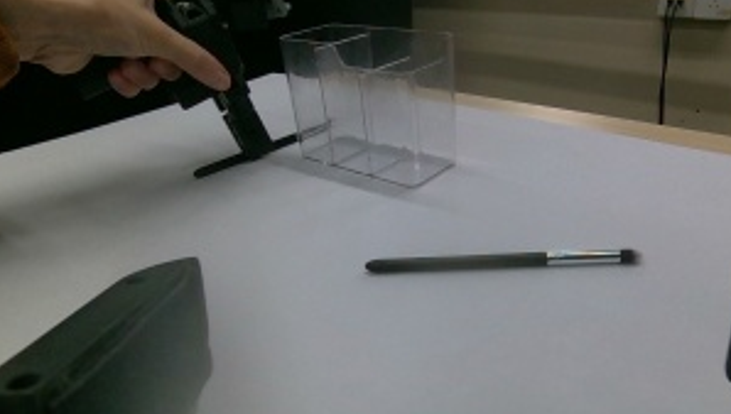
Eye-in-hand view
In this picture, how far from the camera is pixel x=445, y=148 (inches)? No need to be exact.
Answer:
16 inches.
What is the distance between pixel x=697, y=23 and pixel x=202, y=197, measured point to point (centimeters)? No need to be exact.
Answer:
134 centimeters.
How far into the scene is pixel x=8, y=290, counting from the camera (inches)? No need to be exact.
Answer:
13 inches.
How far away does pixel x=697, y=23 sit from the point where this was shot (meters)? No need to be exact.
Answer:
1.26 meters.
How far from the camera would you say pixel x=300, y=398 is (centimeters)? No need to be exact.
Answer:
23 centimeters.
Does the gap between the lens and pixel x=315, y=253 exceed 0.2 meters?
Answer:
Yep.
